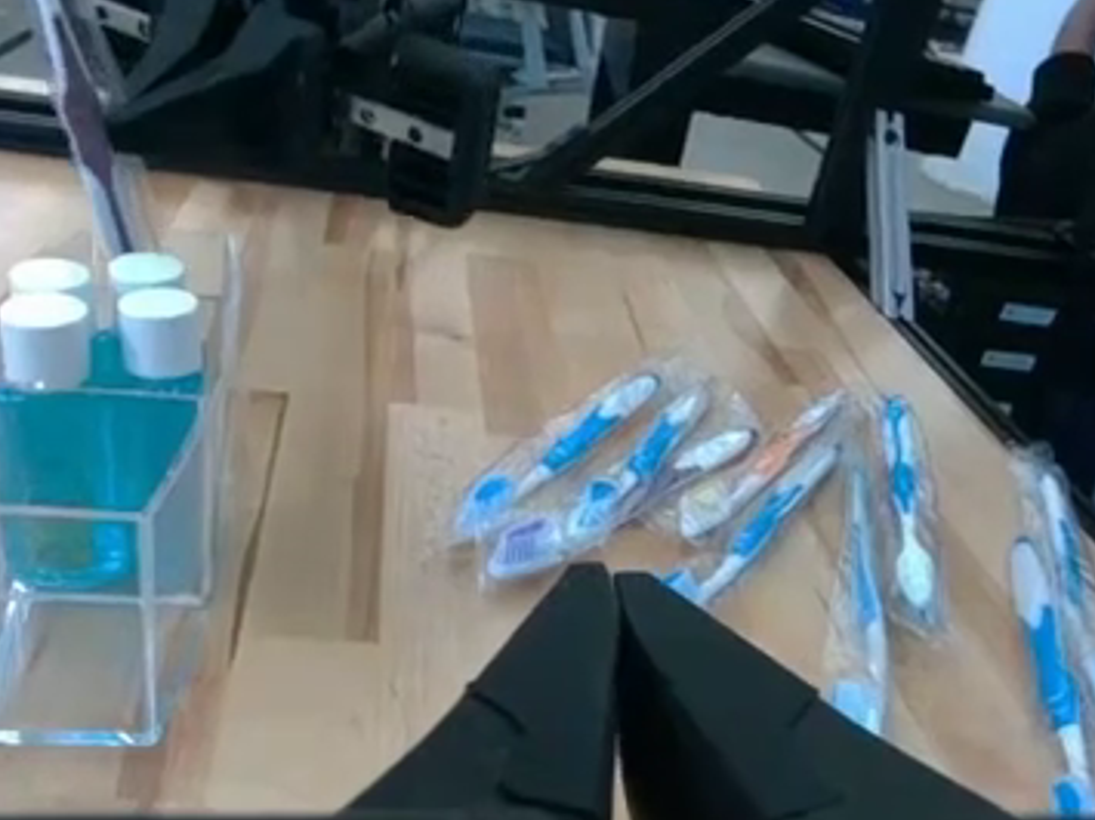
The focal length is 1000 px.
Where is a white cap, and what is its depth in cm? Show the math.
Position in the image: (41, 319)
Edge pixels: (44, 294), (44, 386)
Span in the image = 386 - 294 = 92 px
True span ≈ 2.3 cm
Depth = focal length · true span / span in the image = 1000 · 2.3 / 92 = 25.0 cm
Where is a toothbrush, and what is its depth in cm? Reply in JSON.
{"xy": [763, 528], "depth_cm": 39.4}
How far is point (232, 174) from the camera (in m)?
0.67
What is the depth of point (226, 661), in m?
0.28
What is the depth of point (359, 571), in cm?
33.0
